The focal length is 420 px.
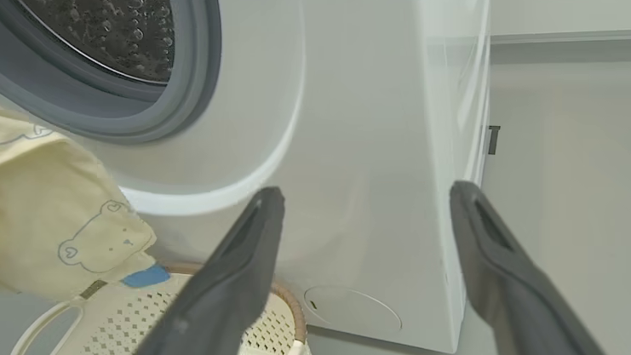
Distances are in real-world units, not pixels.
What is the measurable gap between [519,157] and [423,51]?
20.95 inches

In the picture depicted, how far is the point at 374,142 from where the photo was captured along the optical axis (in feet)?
0.864

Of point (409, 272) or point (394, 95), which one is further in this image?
point (409, 272)

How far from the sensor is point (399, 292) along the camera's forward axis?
1.277ft

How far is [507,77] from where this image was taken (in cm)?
81.0

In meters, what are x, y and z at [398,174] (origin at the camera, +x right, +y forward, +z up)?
(0.055, 0.275, 0.002)

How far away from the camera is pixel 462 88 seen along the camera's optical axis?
33.3 cm

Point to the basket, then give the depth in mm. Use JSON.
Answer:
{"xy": [105, 348], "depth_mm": 555}

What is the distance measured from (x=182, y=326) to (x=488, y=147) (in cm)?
69.7

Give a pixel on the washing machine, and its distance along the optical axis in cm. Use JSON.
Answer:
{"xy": [352, 94], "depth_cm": 24.2}

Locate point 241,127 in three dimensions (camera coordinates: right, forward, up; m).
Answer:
(-0.058, 0.339, 0.040)

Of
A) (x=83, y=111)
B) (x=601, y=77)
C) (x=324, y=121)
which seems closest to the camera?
(x=324, y=121)

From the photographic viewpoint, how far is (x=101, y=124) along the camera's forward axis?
408 millimetres

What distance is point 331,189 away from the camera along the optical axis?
0.314 metres

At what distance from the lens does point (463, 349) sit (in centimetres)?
47.5

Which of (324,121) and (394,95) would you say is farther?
(324,121)

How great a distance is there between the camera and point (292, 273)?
44.2 centimetres

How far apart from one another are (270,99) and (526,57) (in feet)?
2.459

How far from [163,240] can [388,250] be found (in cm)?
27.0
